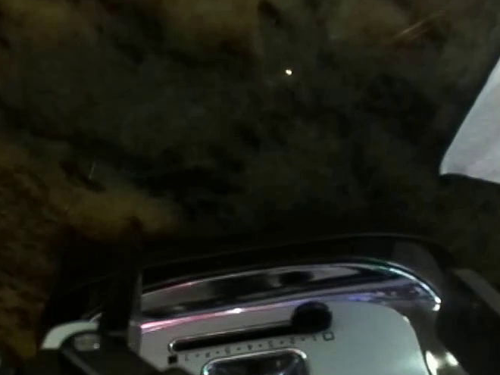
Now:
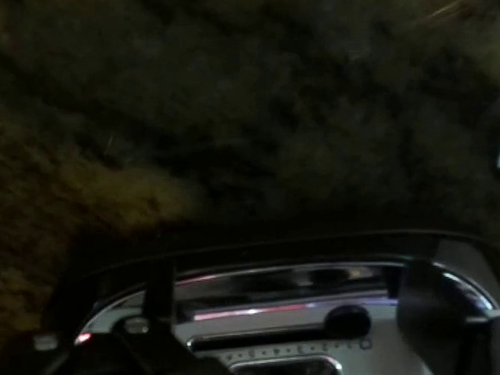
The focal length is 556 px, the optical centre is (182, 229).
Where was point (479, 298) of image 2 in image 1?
[430, 293]
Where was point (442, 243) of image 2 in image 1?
[397, 244]
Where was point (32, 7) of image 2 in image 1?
[19, 52]
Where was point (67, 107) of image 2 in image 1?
[53, 138]
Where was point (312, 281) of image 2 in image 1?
[281, 283]
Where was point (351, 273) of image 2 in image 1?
[315, 275]
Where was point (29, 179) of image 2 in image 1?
[20, 204]
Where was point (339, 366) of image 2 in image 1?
[306, 357]
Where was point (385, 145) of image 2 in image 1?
[340, 159]
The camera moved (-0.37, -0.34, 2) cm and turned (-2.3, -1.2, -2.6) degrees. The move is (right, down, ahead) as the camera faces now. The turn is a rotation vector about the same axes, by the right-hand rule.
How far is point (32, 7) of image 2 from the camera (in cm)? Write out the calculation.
Same point in image 1: (19, 52)
Lens distortion: small
With the camera's turn undone = (19, 52) rotated by (2.3, 1.2, 2.6) degrees = (38, 21)
Parallax in y = 21 - 7 = 14 px
Pixels from centre = 21 - 229 = -208 px
Depth = (focal length · move down - pixels from centre · move ahead) / parallax = (556 · (-0.34) - (-208) · 2) / 14 = (-189.04 - (-416)) / 14 = 226.96 / 14 = 16.2 cm
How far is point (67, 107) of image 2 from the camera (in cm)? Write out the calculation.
Same point in image 1: (53, 138)
Lens distortion: small
With the camera's turn undone = (53, 138) rotated by (2.3, 1.2, 2.6) degrees = (69, 110)
Parallax in y = 110 - 107 = 3 px, too small to triangulate
Depth by eye ≈ 18.2 cm
